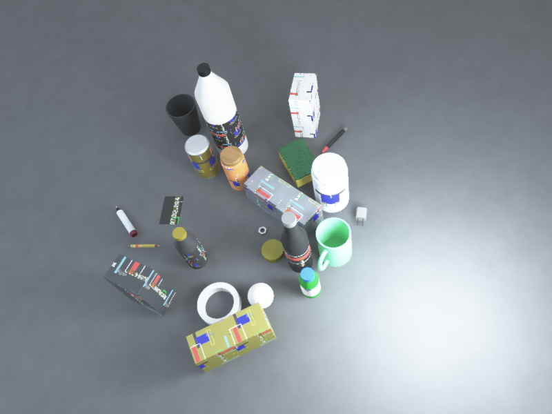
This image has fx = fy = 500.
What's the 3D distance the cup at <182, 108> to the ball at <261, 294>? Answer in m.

About 0.63m

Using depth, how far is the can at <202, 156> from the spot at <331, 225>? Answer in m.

About 0.38m

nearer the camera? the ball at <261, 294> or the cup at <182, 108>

The ball

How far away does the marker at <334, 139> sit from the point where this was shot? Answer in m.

About 1.38m

